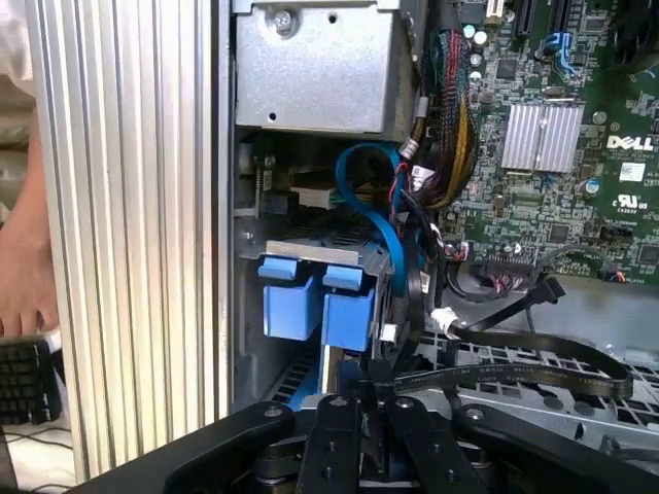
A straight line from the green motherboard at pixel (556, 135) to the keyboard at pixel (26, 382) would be 72.4 cm long.
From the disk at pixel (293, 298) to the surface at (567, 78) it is 22.5 cm.
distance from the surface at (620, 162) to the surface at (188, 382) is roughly 41.4 cm
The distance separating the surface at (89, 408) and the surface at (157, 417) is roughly 9.3 cm.
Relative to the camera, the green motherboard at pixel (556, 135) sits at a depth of 26.0 cm.
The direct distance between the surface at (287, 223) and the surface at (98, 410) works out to 38.5 cm.
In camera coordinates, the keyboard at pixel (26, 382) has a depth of 58.6 cm.
